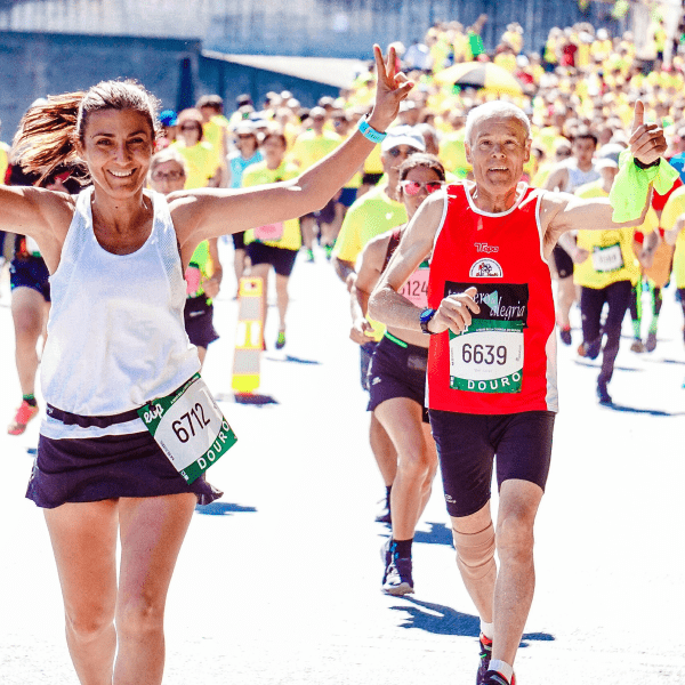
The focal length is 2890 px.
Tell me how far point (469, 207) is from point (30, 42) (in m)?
53.2

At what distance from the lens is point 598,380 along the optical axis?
22.0 meters

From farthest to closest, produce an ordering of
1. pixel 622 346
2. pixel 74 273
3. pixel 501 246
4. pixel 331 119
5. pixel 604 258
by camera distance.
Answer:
pixel 331 119
pixel 622 346
pixel 604 258
pixel 501 246
pixel 74 273

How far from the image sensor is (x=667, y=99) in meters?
56.2

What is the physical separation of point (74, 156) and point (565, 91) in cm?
4839

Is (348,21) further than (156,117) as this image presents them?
Yes

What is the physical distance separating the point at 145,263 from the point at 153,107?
2.29 feet

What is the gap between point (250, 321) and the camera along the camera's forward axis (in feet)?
74.6

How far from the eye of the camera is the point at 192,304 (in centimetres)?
1637

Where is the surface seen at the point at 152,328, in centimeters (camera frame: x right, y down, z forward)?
(-48, -4, 732)

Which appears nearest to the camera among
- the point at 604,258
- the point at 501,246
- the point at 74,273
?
the point at 74,273

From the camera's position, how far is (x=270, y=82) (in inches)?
2589

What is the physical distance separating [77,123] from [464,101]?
132 feet

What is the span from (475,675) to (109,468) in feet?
9.25

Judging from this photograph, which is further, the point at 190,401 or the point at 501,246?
the point at 501,246

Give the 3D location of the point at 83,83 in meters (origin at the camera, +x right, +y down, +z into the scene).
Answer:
(-5.55, -5.55, 62.16)

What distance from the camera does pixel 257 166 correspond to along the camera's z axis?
27.2 metres

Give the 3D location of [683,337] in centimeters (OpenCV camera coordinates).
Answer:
(342, -5, 2900)

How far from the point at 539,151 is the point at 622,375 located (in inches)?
463

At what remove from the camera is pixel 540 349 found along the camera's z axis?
9164mm

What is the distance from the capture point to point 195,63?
209 ft

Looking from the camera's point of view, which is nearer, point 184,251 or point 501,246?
point 184,251

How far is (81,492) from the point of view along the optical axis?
7.41m
